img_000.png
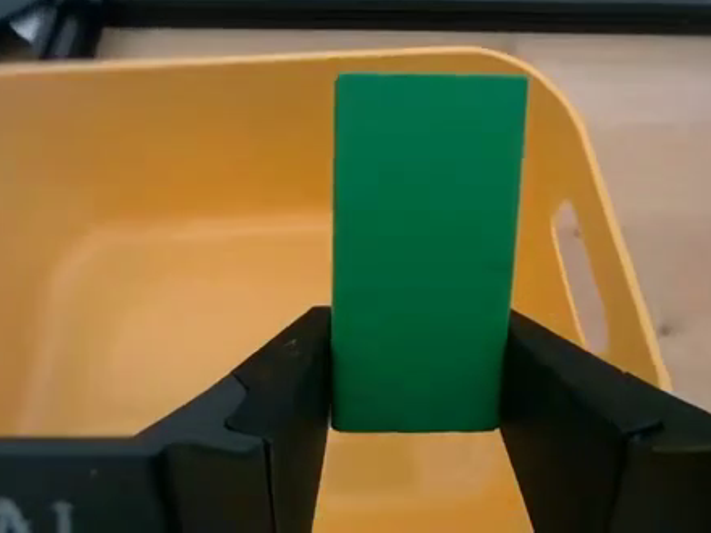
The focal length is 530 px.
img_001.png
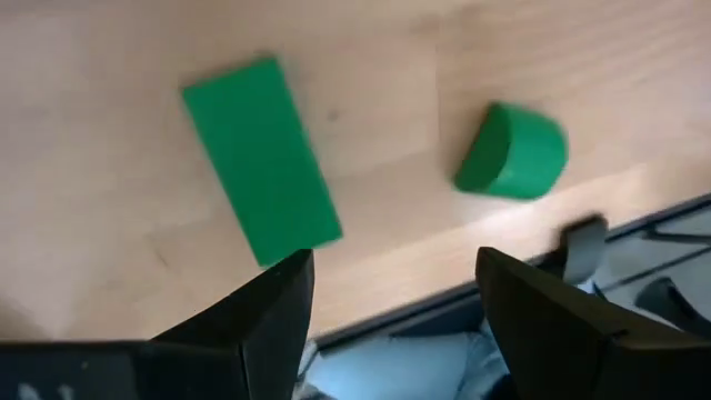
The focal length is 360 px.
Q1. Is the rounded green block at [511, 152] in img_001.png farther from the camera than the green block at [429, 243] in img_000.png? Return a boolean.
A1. true

